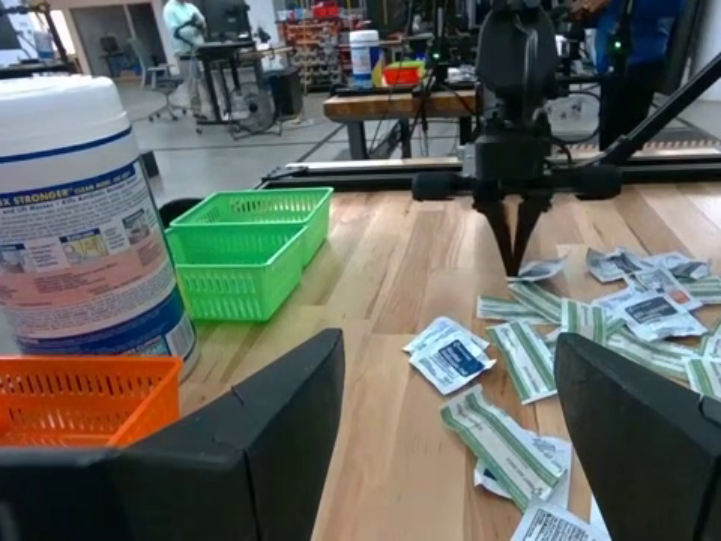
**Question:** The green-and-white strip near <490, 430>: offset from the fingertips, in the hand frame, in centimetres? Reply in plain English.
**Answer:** You'd move 3.6 centimeters to the right, 13.9 centimeters down and 15.6 centimeters forward.

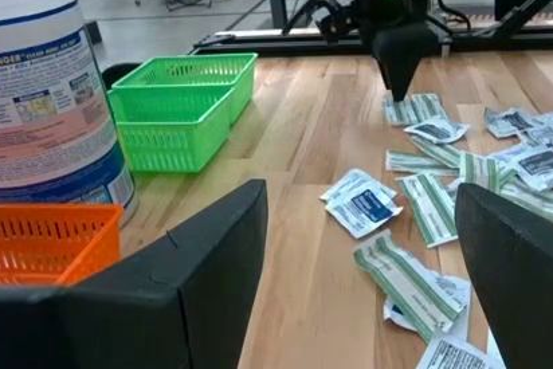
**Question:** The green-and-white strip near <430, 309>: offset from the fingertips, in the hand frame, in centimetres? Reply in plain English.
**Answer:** You'd move 5.2 centimeters to the right, 14.4 centimeters down and 12.3 centimeters forward.

